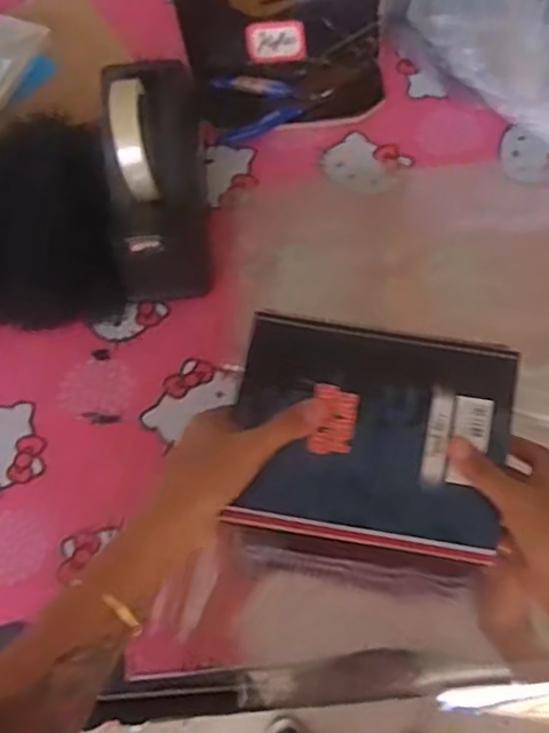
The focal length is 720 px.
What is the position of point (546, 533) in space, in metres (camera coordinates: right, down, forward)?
(0.175, 0.107, 0.435)

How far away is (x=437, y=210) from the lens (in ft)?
2.39

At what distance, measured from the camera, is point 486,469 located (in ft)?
1.55

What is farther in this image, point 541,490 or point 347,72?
point 347,72

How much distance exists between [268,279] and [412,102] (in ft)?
0.85

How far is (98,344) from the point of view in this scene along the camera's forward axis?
696mm

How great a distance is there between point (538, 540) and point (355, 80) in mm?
556

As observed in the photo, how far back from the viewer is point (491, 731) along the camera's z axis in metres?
1.24

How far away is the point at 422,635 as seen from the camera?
935 millimetres

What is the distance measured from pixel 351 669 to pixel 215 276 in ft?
1.24

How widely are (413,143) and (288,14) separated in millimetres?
171

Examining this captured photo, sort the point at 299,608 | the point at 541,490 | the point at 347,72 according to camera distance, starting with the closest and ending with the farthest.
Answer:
the point at 541,490, the point at 347,72, the point at 299,608

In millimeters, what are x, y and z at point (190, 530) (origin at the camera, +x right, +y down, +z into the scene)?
(-54, 108, 472)

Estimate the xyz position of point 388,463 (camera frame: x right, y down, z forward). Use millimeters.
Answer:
(81, 70, 497)

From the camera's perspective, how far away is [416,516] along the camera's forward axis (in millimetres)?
485

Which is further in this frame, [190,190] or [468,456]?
[190,190]

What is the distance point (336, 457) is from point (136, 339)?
272 mm

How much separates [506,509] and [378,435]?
10.4cm

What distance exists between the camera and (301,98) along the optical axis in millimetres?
784

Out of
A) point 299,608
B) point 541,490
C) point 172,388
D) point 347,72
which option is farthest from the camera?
point 299,608

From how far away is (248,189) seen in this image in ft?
2.49

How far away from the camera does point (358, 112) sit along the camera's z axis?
2.555ft

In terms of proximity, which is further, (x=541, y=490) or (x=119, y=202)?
(x=119, y=202)
